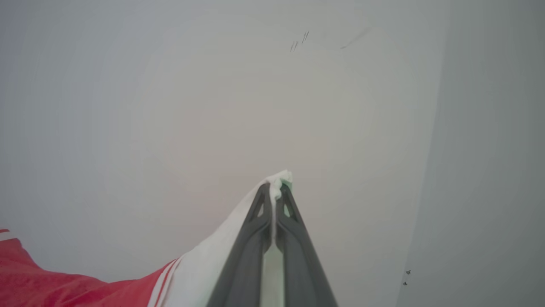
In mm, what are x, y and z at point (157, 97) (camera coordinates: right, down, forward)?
(-215, -106, 396)

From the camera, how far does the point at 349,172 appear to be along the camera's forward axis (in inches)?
14.96

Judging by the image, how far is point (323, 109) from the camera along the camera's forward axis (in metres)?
0.372

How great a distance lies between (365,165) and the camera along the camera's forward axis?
0.375 m

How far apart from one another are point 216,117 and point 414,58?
360mm

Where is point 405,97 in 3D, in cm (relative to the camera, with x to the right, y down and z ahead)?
(22.8, -9.5, 35.6)

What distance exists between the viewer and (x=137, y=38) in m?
0.383

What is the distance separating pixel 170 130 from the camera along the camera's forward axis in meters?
0.404

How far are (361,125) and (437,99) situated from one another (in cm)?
13.5

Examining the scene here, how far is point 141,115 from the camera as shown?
403 millimetres

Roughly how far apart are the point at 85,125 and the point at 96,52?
14.3 centimetres

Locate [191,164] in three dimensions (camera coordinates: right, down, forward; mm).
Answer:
(-156, 22, 412)

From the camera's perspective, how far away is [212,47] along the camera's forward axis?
37.6cm

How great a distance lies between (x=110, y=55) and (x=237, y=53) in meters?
0.246

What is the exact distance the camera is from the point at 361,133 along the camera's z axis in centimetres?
37.0

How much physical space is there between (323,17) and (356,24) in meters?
0.056

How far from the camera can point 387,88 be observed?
0.357m

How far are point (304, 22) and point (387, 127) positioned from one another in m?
0.231
